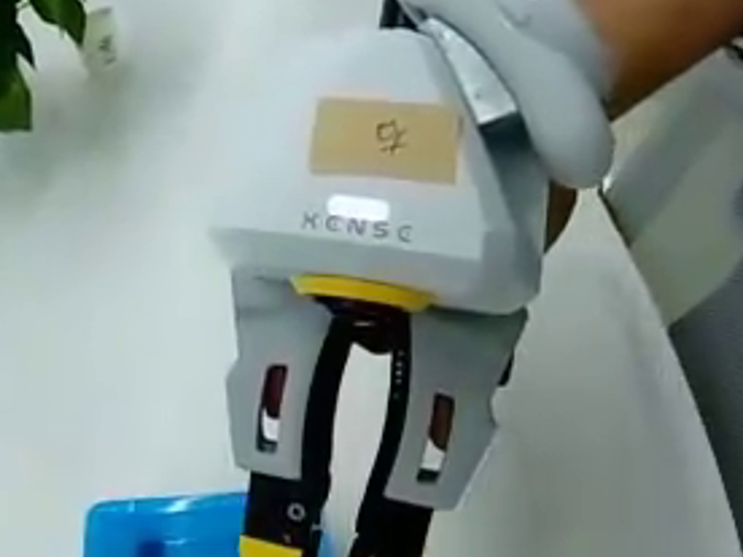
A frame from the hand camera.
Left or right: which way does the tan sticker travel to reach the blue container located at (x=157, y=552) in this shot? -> left
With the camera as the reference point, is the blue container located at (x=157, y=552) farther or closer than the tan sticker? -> farther
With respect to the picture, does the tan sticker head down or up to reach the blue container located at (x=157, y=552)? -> down
